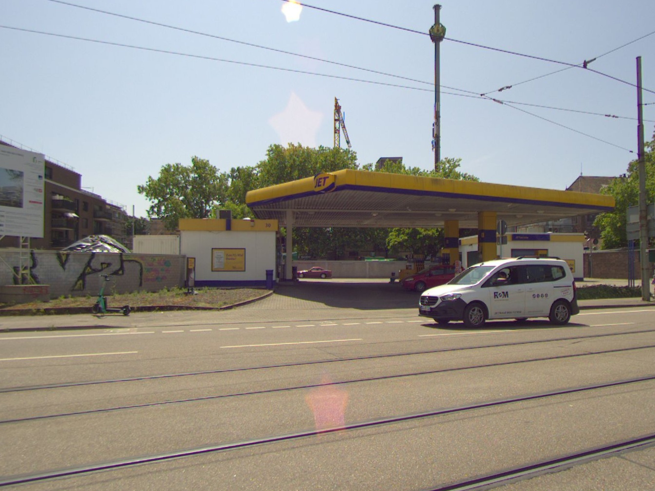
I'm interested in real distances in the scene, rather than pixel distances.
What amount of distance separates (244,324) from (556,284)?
8610 millimetres

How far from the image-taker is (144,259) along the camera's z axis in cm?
2298

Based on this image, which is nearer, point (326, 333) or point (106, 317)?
point (326, 333)

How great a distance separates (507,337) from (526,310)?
3046 millimetres

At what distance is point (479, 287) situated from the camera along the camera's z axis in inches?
494

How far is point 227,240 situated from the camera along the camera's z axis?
26.0 metres

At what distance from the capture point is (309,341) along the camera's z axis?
9.73m

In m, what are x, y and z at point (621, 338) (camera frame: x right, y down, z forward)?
(6.11, 1.86, 9.88)

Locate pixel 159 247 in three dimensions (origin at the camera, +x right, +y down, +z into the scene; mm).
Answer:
(-8992, 126, 25697)

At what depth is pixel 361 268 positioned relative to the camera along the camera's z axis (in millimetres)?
58037

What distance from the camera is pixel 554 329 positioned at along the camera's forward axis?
1142 cm

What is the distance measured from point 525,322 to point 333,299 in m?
9.30

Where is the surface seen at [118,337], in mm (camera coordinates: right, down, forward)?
(-4466, 1895, 10254)

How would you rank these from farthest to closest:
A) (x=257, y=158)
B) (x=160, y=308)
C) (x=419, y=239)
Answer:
(x=257, y=158) > (x=419, y=239) > (x=160, y=308)

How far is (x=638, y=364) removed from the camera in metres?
7.25

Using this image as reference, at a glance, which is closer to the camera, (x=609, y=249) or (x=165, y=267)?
(x=165, y=267)

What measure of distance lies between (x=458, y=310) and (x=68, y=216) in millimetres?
78033

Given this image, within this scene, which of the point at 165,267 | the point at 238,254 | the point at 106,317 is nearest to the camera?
the point at 106,317

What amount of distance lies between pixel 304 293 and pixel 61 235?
230ft

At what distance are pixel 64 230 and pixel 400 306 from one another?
77335mm

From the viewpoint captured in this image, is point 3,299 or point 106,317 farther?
point 3,299

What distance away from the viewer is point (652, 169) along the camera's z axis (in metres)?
54.6

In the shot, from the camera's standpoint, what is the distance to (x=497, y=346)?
8.94 metres
